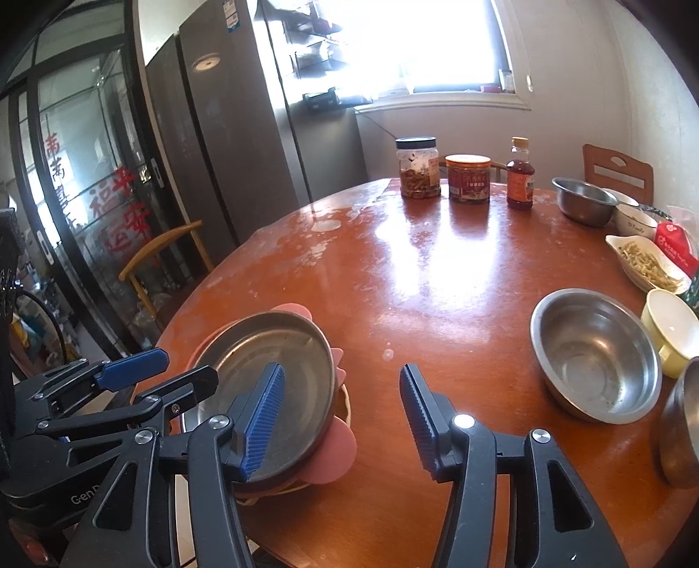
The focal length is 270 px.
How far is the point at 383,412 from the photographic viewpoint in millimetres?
199

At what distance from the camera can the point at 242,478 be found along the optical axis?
0.06 metres

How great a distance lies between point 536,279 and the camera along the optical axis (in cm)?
28.1

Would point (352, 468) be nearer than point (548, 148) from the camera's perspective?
Yes

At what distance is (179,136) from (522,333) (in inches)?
63.07

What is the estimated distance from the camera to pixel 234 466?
0.203 ft

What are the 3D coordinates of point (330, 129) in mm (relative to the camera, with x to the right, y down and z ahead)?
(-66, -770, 1048)

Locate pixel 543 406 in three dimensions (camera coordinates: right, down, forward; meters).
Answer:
(0.160, 0.087, 0.162)

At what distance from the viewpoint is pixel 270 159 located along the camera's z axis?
0.89 m

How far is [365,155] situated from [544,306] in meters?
1.43

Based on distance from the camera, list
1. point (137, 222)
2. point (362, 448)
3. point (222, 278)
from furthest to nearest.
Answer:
point (137, 222)
point (222, 278)
point (362, 448)

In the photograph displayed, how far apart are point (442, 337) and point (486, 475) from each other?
20.3 centimetres

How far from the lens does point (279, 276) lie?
0.40 m

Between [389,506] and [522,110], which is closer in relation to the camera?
[389,506]

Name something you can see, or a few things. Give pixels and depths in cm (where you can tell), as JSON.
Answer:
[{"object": "steel bowl", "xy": [596, 353]}, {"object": "yellow cup", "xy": [671, 327]}, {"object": "pink plate", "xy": [336, 454], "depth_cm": 14.7}]

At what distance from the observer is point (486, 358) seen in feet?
0.71

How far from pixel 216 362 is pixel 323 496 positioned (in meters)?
0.15

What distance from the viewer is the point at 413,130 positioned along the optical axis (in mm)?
1176
